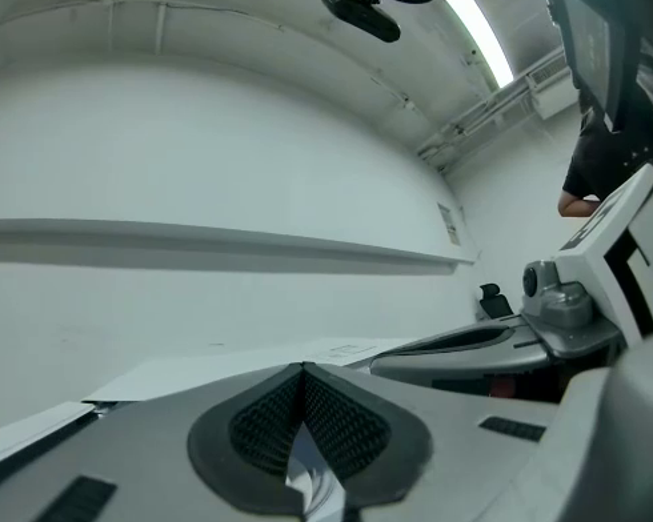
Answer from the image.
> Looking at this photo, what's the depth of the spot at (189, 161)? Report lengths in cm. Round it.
I'd estimate 77 cm.
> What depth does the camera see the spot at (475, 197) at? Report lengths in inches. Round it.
Estimated at 107 in.
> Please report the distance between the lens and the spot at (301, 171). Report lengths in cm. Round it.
The depth is 117 cm.
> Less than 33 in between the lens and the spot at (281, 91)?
no
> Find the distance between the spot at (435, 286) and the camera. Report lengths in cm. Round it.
Somewhere near 198 cm.
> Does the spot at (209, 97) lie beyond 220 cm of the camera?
no
